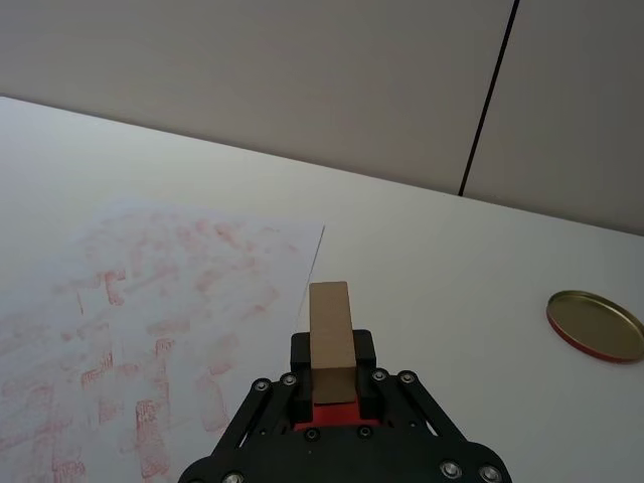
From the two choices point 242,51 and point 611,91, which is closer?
point 611,91

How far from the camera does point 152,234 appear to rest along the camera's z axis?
1.115ft

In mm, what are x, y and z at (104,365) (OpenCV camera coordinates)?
(-130, 73, 231)

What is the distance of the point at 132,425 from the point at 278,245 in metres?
0.18

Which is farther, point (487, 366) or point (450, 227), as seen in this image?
point (450, 227)

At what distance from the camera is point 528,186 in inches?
17.65

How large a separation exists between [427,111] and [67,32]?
472mm

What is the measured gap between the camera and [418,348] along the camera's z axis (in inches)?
10.25

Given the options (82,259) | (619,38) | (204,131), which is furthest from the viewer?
(204,131)

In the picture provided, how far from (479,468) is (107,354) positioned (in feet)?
0.73

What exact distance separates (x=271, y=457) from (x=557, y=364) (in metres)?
0.23

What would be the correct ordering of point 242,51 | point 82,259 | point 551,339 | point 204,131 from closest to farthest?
point 551,339, point 82,259, point 242,51, point 204,131

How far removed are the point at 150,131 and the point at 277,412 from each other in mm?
507

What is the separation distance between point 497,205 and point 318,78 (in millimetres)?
245

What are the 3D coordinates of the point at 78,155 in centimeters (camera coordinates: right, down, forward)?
(-28.4, -10.0, 45.4)

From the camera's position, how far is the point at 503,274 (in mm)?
331

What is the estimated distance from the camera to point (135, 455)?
0.19 meters

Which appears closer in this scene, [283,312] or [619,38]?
[283,312]

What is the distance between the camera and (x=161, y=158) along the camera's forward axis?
0.47 m

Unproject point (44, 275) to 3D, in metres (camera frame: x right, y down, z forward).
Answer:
(-0.207, 0.025, 0.290)

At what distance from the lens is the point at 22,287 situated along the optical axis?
279mm

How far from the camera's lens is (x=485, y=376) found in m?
0.25

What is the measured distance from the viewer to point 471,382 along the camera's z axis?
0.794 ft
